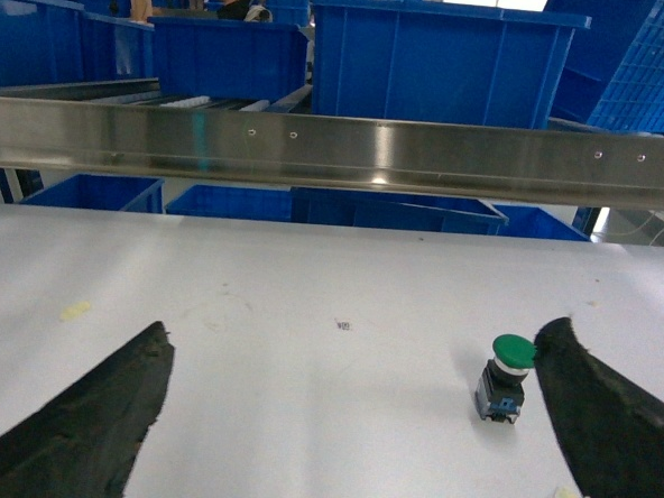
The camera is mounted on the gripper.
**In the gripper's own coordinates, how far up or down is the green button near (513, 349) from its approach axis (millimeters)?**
193 millimeters down

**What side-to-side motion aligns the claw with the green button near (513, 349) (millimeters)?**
156 millimeters right

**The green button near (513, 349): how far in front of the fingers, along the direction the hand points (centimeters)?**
about 19.5 centimeters

